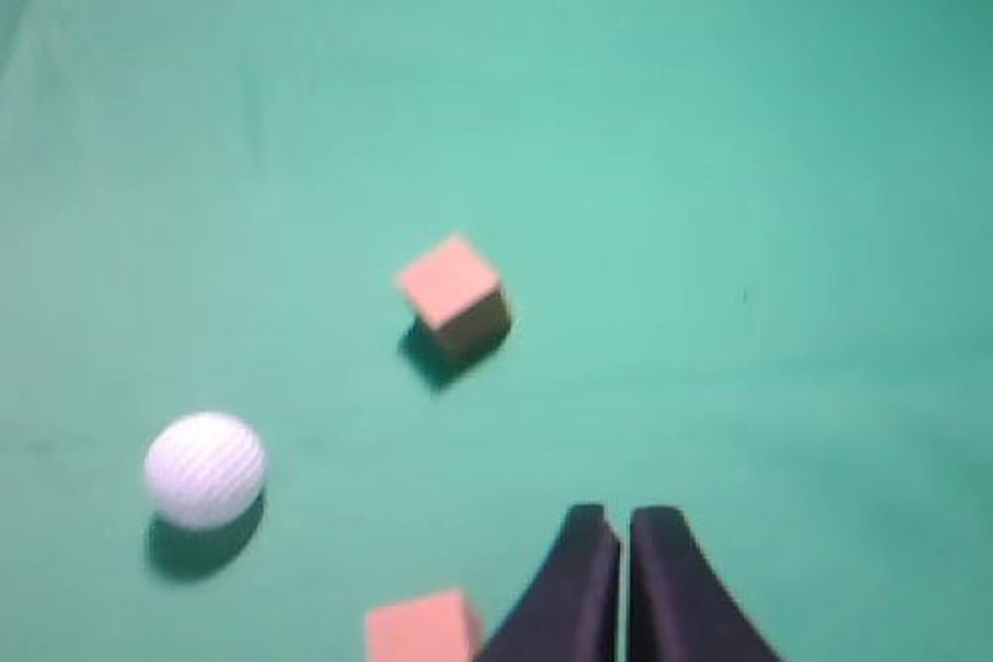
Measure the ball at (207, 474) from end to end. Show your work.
True span ≈ 4.0 cm
Edges: (189, 418), (225, 526)
Apparent span = √((225 − 189)² + (526 − 418)²) = 114 px
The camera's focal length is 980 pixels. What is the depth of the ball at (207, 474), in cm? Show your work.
Depth = focal length × true span / apparent span = 980 × 4.0 / 114 = 34.4 cm
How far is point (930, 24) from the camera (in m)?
0.452
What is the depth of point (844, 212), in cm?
39.9
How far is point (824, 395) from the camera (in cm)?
35.6
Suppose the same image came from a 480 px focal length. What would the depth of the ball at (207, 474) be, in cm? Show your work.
Depth = focal length × true span / apparent span = 480 × 4.0 / 114 = 16.8 cm
